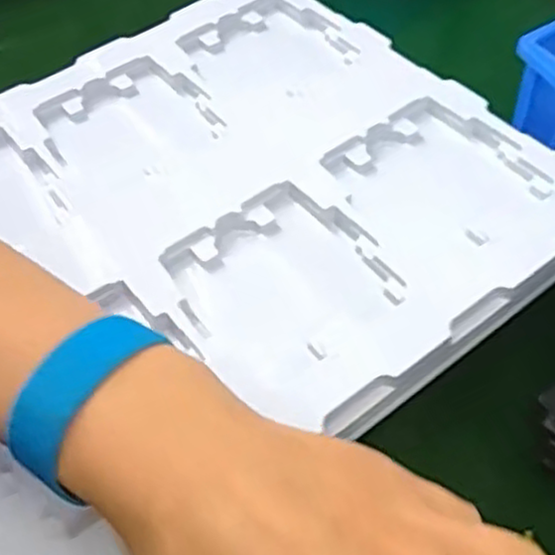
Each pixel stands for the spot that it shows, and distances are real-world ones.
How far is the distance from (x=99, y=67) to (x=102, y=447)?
293mm

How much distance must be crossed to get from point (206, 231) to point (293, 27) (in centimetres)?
19.1

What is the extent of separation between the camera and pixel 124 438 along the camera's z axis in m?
0.207

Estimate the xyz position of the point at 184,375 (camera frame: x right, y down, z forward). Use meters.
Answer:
(-0.030, 0.030, 0.227)

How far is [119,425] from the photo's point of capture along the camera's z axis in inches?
8.17

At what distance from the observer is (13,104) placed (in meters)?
0.412

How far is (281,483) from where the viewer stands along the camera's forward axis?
0.215 metres

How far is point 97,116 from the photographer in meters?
0.421

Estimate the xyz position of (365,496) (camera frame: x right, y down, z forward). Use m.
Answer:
(0.026, 0.065, 0.224)

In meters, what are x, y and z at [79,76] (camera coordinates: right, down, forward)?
(-0.121, -0.123, 0.424)

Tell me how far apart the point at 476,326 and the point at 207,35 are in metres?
0.255

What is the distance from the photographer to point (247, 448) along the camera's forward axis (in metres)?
0.218

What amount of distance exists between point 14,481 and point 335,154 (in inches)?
8.75

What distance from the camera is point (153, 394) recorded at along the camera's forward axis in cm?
21.5

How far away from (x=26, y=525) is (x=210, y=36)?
31.3cm

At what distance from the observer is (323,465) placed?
0.746 feet

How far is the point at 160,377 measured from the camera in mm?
221

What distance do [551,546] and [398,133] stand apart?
0.214 m
